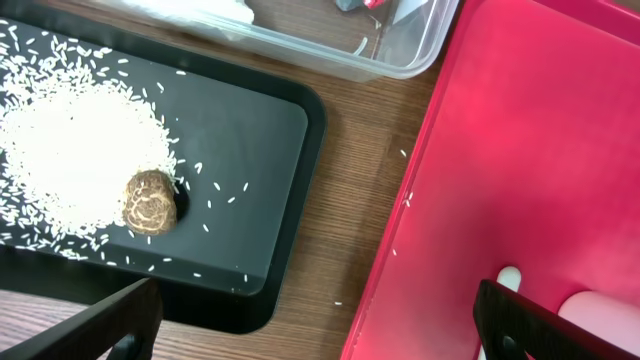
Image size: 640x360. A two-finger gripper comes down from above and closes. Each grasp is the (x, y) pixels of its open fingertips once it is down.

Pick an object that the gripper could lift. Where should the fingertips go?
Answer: [[115, 199], [195, 201]]

